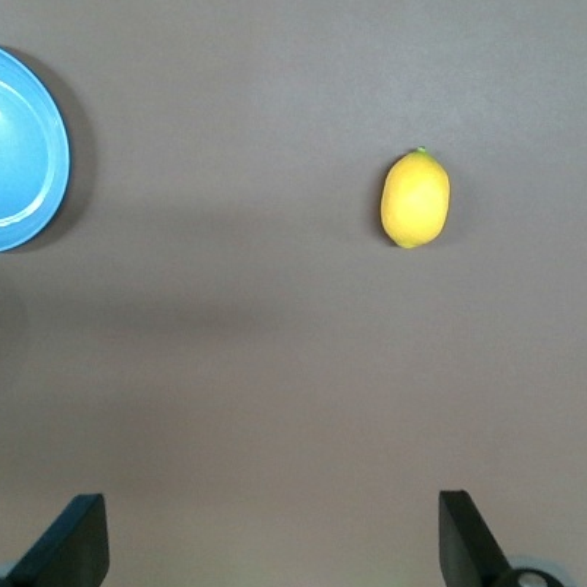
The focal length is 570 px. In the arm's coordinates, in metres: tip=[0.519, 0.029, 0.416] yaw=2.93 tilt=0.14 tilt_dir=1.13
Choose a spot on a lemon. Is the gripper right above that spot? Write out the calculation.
Lemon: at (416, 190)
Going straight down, the gripper lands at: (309, 251)
Error right in the image ≈ 0.097 m
Error up in the image ≈ 0.063 m
Image right, in the arm's axes = (cos(yaw), sin(yaw)) = (cos(2.93), sin(2.93)) = (-0.978, 0.210)
Image up, in the arm's axes = (-sin(yaw), cos(yaw)) = (-0.210, -0.978)
Move = error right · image right + error up · image up = 0.097 · (-0.978, 0.210) + 0.063 · (-0.210, -0.978) = (-0.108, -0.041) m
Goal = tip + move = (0.519, 0.029) + (-0.108, -0.041) = (0.411, -0.012) m
Distance to move = √((-0.108)² + (-0.041)²) = 0.116 m
Lined up (within 0.02 m)? 0.116 ≥ 0.02, so no
